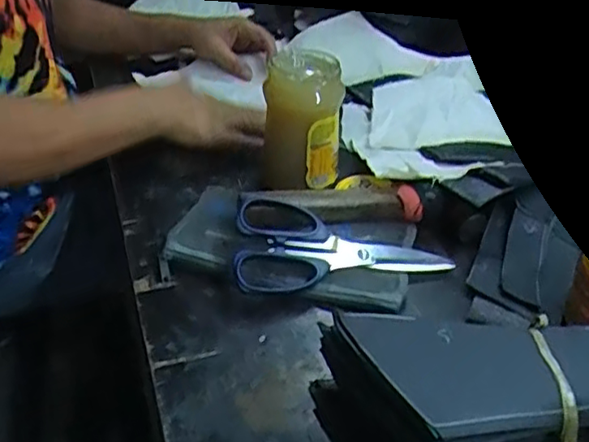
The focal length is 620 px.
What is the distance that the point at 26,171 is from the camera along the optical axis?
0.560 meters

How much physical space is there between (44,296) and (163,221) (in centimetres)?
27.5

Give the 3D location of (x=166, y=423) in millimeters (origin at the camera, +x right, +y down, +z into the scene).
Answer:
(-82, 130, 399)

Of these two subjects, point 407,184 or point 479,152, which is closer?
point 407,184

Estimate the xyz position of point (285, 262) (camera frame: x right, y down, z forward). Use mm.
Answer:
(-7, 33, 497)

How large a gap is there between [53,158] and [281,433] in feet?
1.046

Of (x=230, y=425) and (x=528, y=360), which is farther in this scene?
(x=230, y=425)

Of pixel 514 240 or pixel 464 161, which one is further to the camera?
pixel 464 161

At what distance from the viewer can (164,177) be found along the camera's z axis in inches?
23.88

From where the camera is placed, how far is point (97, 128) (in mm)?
555

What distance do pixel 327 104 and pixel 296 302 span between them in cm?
18.8

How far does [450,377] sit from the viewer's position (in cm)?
31.0

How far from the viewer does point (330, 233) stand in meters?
0.508

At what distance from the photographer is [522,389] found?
1.032ft

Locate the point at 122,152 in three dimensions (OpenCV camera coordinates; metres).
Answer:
(-0.160, -0.064, 0.580)

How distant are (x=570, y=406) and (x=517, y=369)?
0.099ft

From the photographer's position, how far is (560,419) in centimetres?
31.2

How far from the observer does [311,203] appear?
523 mm

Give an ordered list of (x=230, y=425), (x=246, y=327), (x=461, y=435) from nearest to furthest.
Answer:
(x=461, y=435) → (x=230, y=425) → (x=246, y=327)

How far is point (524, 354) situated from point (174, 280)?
0.923 ft

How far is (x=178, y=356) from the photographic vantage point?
1.462 feet

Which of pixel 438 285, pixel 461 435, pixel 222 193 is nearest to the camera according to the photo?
pixel 461 435

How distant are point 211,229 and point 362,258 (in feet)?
0.431
